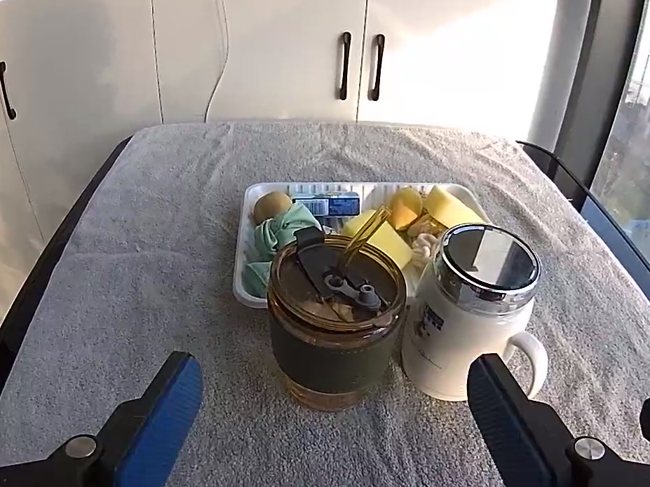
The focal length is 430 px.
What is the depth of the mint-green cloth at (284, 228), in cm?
38.4
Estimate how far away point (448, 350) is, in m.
0.287
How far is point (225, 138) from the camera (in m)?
0.663
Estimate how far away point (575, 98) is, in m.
0.747
